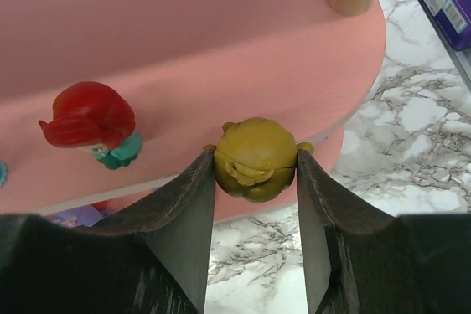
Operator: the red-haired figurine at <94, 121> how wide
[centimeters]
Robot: approximately 3.0 centimeters
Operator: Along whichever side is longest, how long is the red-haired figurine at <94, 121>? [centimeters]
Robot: approximately 4.7 centimeters
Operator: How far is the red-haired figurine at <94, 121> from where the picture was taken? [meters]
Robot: approximately 0.143 meters
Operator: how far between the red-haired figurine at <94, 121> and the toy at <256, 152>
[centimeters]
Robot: approximately 7.4 centimeters
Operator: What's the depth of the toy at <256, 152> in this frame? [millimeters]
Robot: approximately 130 millimeters
